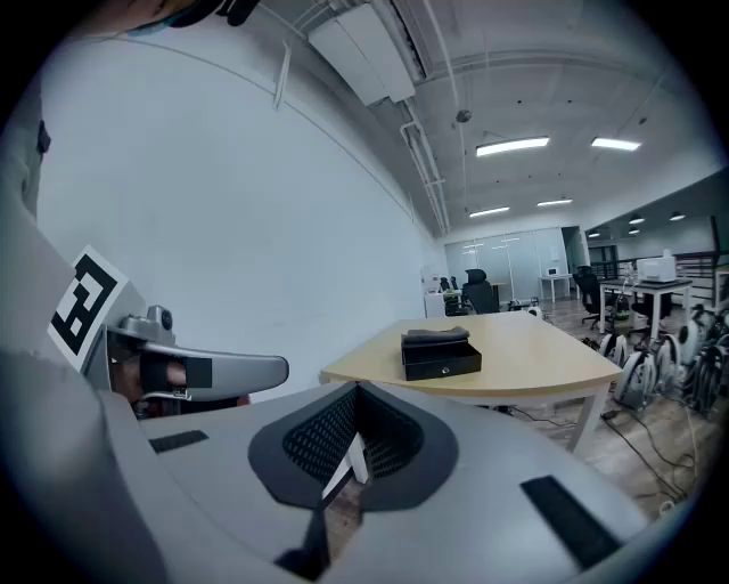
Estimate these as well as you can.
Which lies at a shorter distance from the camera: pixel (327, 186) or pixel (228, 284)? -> pixel (228, 284)
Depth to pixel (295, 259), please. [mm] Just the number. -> 664
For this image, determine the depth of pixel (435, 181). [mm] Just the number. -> 2415
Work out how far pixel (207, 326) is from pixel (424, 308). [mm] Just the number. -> 2463
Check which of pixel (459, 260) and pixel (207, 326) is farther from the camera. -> pixel (459, 260)
